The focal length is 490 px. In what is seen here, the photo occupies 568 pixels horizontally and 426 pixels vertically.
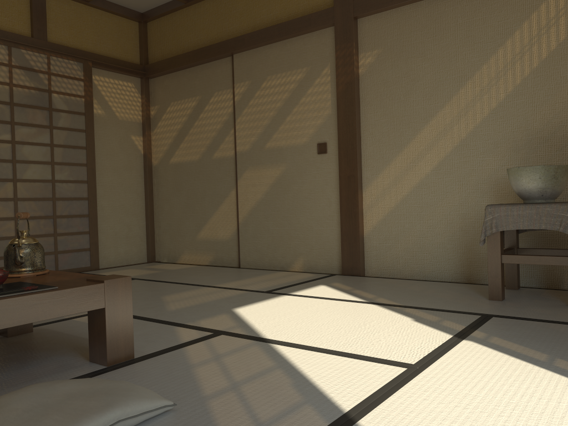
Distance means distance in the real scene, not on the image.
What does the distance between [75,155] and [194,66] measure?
5.28ft

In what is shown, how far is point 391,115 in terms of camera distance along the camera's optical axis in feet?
13.4

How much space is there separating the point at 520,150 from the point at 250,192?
255 cm

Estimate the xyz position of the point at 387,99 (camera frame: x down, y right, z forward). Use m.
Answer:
(-0.95, 0.87, 4.11)

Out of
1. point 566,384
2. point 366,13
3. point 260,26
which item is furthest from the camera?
point 260,26

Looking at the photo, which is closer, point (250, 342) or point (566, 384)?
point (566, 384)

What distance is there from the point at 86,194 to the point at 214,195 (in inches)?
53.3

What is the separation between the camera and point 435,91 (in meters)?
3.87

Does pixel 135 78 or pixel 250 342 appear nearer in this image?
pixel 250 342

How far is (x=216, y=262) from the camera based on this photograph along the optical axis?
17.8 feet

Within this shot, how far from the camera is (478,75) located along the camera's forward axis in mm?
3671

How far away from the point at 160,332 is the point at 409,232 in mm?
2301

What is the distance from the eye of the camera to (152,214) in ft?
19.6

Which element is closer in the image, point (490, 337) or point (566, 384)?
point (566, 384)

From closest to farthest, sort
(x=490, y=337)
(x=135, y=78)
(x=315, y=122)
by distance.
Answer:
1. (x=490, y=337)
2. (x=315, y=122)
3. (x=135, y=78)

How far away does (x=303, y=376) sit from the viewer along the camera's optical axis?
1.80m

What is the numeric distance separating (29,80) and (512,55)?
14.1 feet

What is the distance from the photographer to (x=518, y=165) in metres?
3.53

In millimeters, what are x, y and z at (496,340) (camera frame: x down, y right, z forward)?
(565, 941, 2182)

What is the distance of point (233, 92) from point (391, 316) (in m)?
3.26

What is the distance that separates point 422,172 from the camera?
395 cm

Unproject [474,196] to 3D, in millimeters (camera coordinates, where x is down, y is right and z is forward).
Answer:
(-124, 1440, 3717)

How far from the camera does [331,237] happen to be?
4.49 meters
